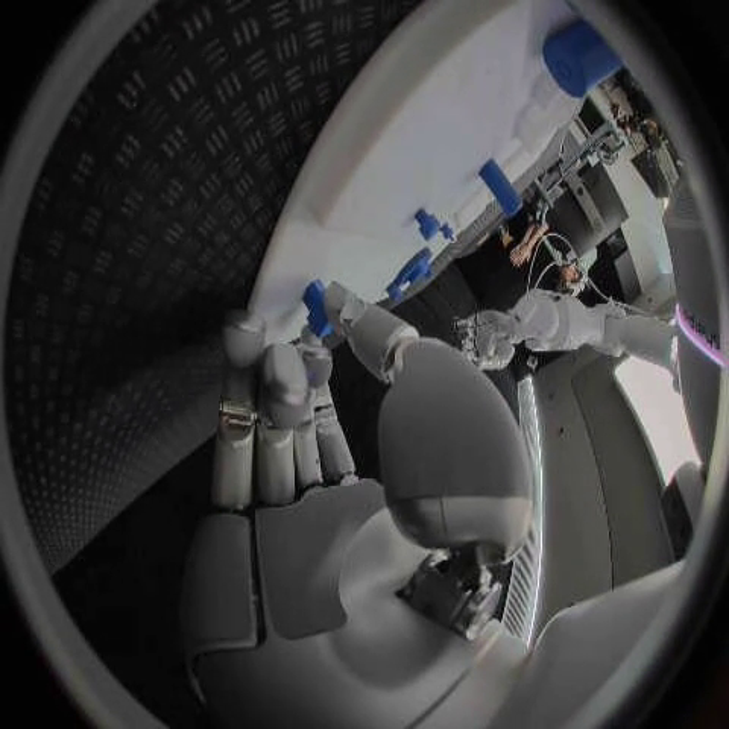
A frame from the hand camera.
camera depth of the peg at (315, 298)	12.0cm
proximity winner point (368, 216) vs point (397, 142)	point (397, 142)
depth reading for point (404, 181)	7.4cm
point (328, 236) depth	9.6cm
